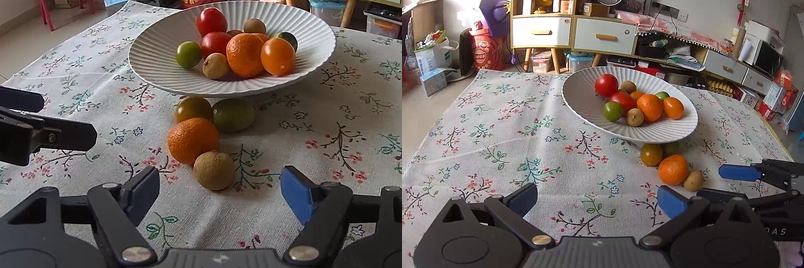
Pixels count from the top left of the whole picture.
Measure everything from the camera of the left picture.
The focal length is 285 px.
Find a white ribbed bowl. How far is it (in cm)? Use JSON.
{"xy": [153, 60], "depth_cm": 28.0}
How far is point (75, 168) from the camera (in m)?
0.211
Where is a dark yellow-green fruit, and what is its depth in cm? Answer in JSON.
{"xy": [193, 110], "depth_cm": 22.5}
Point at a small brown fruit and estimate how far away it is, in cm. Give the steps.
Pixel: (214, 171)
Edges: (193, 166), (234, 175)
Span in the image = √((234 - 193)² + (175 - 166)²) = 42 px
Physical span ≈ 2.7 cm
Depth = focal length × physical span / span in the image = 285 × 2.7 / 42 = 18.3 cm
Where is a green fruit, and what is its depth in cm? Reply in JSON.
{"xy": [233, 115], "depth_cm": 21.9}
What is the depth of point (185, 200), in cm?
18.0
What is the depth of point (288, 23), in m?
0.317
